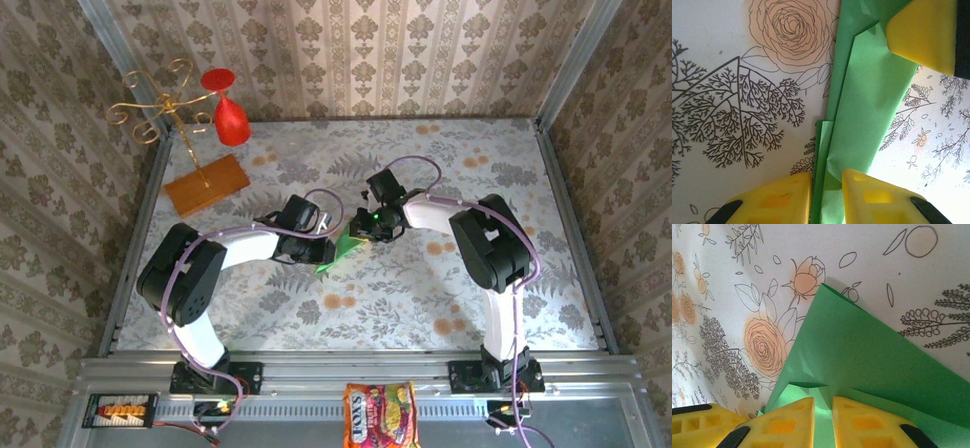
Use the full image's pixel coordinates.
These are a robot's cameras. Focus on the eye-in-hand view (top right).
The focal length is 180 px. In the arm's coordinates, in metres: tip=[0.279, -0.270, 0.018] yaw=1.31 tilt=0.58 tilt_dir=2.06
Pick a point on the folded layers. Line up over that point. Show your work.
Folded layers: pixel (867, 107)
Where the gripper would land: (823, 176)
Gap right in the image ≈ 0.027 m
Gap up in the image ≈ 0.036 m
Image right, in the arm's axes = (cos(yaw), sin(yaw)) = (cos(1.31), sin(1.31)) = (0.258, 0.966)
Image up, in the arm's axes = (-sin(yaw), cos(yaw)) = (-0.966, 0.258)
Move = gap right * image right + gap up * image up = 0.027 * (0.258, 0.966) + 0.036 * (-0.966, 0.258) = (-0.028, 0.035) m
Goal = tip + move = (0.279, -0.270) + (-0.028, 0.035) = (0.251, -0.235) m
Distance to move = sqrt((-0.028)^2 + 0.035^2) = 0.045 m
Lined up to begin with (within 0.02 m)? 0.045 >= 0.02, so no
